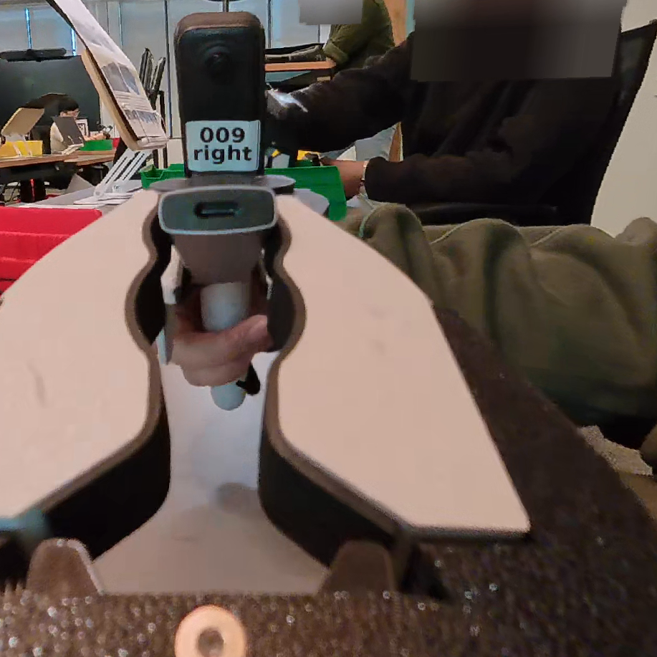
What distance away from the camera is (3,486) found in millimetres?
62

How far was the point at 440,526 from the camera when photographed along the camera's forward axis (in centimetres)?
7.0

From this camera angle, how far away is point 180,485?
0.945 ft

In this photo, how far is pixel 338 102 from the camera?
3.492 feet

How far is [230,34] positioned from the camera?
0.258 metres

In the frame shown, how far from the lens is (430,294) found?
35.6 centimetres

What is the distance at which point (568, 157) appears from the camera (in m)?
1.008
